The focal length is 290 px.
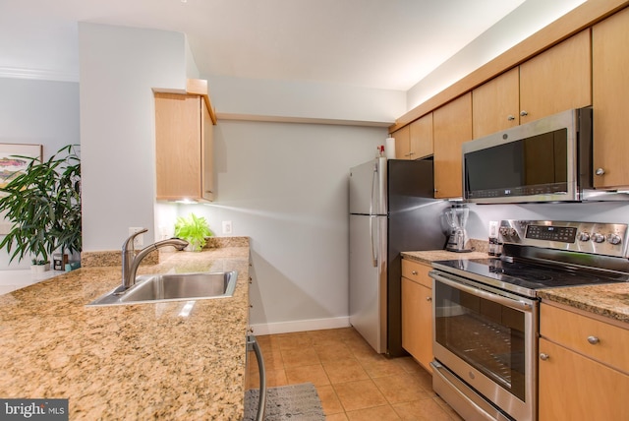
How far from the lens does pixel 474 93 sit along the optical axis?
1.98 meters

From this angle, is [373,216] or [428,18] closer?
[428,18]

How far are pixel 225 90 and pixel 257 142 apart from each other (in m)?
0.55

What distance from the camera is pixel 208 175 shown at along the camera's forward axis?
2369 mm

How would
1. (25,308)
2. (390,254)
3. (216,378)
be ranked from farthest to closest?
(390,254) > (25,308) > (216,378)

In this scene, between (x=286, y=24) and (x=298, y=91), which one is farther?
(x=298, y=91)

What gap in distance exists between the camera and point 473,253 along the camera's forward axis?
7.27 ft

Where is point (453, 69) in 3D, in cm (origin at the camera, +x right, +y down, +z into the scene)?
(115, -116, 238)

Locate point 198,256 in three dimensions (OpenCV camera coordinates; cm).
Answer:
(-91, 36, 224)

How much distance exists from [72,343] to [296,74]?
2538 mm

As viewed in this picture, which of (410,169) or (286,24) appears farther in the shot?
(410,169)

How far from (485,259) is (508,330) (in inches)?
26.4

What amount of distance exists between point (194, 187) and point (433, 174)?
1.88 m

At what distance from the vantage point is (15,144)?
247 cm

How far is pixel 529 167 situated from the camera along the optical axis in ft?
5.13

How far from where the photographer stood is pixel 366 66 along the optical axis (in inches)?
99.5

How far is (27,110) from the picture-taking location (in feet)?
8.12

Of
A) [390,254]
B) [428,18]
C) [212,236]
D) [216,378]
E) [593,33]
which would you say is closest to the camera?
[216,378]

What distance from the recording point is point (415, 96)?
9.52ft

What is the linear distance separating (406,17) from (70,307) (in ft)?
7.70

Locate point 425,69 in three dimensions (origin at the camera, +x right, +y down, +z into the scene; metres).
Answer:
(0.99, -1.27, 2.59)

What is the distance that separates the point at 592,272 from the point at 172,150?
2.58m

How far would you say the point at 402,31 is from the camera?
204cm
